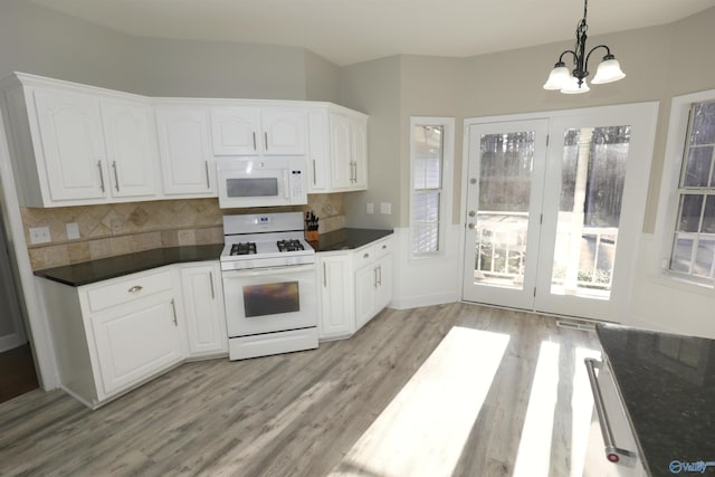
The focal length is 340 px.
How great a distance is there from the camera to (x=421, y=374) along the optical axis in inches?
108

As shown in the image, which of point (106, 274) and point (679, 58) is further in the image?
point (679, 58)

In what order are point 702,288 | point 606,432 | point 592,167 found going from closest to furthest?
point 606,432, point 702,288, point 592,167

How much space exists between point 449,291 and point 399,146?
6.04 ft

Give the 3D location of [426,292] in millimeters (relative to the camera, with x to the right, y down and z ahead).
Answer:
(834, 651, 4141)

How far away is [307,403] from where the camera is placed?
2414mm

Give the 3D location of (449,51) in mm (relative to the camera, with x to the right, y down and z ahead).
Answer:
(976, -1976, 3615)

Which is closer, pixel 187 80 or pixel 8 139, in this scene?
pixel 8 139

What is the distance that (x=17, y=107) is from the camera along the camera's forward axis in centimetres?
222

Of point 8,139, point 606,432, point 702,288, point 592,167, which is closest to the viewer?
point 606,432

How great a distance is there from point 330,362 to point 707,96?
3.79 meters

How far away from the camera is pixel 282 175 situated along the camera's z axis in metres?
3.14

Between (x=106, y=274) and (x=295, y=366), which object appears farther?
(x=295, y=366)

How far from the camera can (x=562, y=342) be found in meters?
3.19

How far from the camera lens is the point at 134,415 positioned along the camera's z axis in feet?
7.64

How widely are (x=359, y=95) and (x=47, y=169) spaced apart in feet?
9.58

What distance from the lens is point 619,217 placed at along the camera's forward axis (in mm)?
3359

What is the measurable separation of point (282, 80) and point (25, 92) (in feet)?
6.51

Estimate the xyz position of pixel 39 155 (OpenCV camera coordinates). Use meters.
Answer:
(-2.09, -0.54, 2.25)

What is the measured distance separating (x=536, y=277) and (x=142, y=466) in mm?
3797

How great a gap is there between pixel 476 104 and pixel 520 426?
3.14 metres

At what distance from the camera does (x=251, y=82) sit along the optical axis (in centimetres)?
338

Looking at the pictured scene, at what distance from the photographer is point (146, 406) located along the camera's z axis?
2418 mm
